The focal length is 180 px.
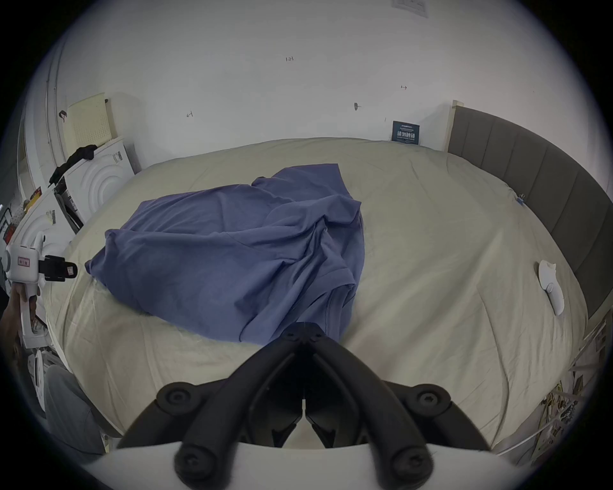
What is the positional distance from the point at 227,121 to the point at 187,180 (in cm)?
57.6

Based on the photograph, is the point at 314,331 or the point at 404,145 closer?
the point at 314,331

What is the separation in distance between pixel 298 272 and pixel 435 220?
0.927ft

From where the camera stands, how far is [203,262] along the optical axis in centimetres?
21.7

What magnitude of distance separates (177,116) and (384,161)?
123.2cm

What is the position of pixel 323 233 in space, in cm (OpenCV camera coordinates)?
(2.1, -1.6, 22.6)

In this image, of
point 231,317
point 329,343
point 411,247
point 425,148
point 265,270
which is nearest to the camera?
point 329,343

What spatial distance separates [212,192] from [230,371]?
1.260ft

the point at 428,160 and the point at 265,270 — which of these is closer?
the point at 265,270

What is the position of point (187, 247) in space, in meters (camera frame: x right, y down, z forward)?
(-0.171, 0.003, 0.224)

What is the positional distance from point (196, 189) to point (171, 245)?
294 millimetres

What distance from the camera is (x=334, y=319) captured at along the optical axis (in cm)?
17.0

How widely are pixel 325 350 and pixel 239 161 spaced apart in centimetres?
68.3

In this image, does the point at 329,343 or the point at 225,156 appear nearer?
the point at 329,343

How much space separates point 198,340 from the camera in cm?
16.1

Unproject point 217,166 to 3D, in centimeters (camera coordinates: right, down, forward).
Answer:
(-32.8, -29.1, 58.0)

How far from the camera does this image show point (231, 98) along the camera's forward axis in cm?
73.3

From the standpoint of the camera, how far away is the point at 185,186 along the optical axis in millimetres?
482

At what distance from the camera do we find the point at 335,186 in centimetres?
35.5

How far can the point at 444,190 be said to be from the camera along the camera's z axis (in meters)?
0.375

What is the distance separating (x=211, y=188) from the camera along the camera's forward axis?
0.433m

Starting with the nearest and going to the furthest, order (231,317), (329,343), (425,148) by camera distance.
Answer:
1. (329,343)
2. (231,317)
3. (425,148)

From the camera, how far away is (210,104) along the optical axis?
74.0 centimetres
